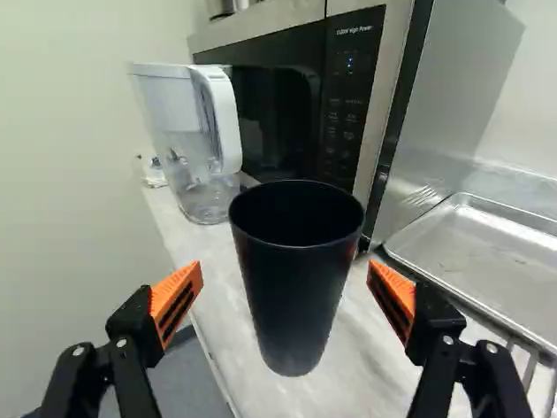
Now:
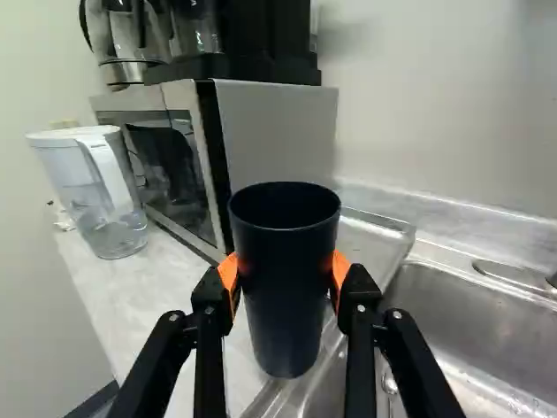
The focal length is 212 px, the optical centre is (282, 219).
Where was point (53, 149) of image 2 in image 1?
[160, 79]
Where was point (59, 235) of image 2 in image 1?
[147, 191]
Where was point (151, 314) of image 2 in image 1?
hidden
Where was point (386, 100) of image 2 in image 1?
out of view
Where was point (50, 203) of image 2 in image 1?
[139, 156]
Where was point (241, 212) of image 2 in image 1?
moved
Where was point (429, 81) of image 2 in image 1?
out of view
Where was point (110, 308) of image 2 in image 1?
[208, 284]
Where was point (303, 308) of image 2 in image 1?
moved
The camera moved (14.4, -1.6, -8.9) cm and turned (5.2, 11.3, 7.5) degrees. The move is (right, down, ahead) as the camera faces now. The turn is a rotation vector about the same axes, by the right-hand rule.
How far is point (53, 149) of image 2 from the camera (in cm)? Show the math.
Same point in image 1: (160, 79)
Lens distortion: too large to triangulate
Depth: about 32.9 cm
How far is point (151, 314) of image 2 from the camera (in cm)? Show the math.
Same point in image 1: hidden, so can't triangulate
Depth: about 34.3 cm
